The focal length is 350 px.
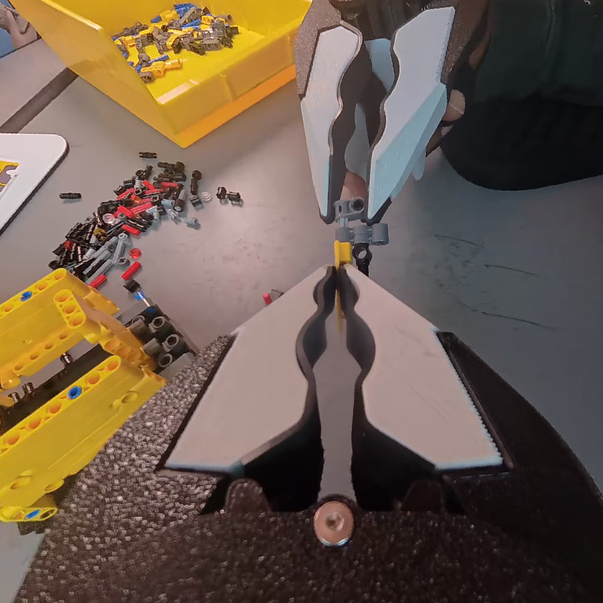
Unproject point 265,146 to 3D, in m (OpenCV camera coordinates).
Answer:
(-0.029, -0.142, 0.327)

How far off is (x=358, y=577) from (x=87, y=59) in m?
0.443

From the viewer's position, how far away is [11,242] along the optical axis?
318mm

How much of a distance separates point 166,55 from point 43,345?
0.382m

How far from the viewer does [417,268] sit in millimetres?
230

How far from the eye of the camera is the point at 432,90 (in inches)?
5.51

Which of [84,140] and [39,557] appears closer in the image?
[39,557]

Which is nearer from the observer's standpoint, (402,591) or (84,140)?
(402,591)

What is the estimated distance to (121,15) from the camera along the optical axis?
47.5cm

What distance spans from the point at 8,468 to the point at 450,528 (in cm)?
16.7

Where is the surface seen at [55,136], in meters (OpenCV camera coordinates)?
(-0.240, -0.166, 0.386)

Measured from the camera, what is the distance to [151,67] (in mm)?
411

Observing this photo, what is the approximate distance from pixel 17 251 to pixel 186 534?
0.338 metres

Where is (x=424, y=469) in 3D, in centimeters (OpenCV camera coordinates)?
(2.3, 3.1, 6.2)

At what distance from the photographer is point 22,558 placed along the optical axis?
0.626ft

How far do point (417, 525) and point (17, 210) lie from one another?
404 millimetres

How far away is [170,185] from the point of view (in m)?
0.315

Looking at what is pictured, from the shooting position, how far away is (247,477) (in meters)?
0.065

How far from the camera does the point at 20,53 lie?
0.516m

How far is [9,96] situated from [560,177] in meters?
0.591
